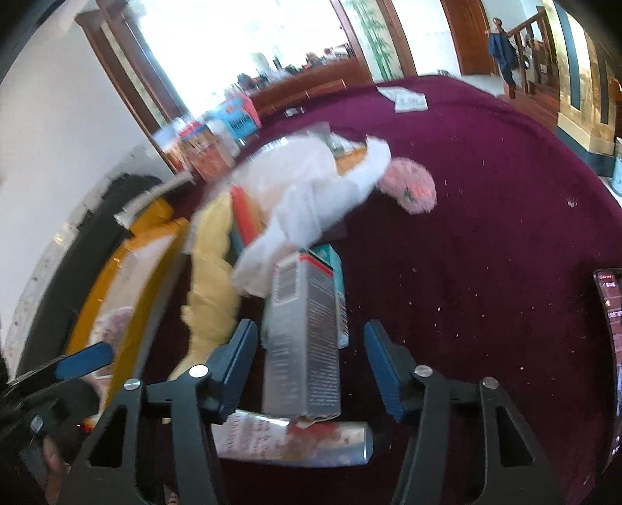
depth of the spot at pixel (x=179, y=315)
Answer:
8.9 in
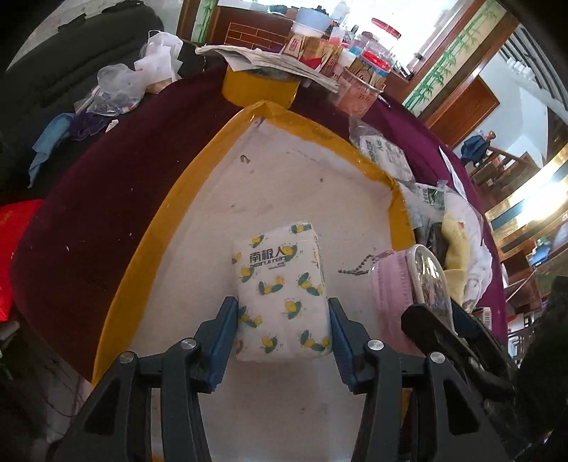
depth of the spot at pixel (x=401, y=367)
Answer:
2.5 in
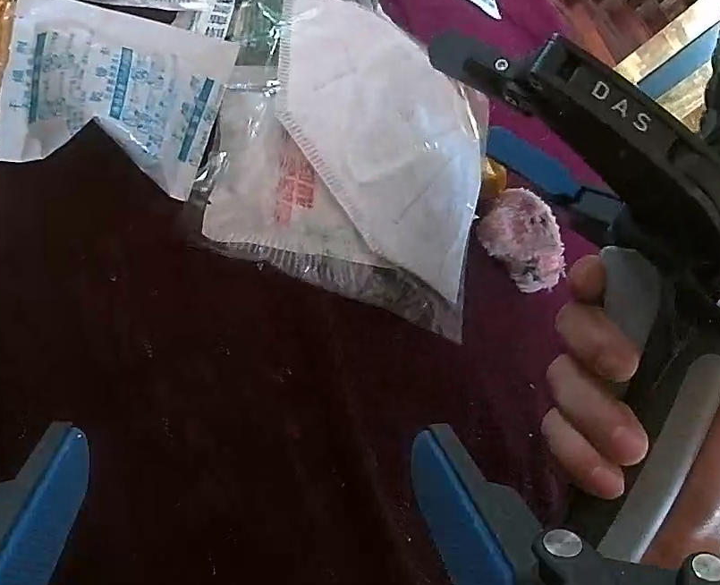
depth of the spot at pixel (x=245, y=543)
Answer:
6.3 in
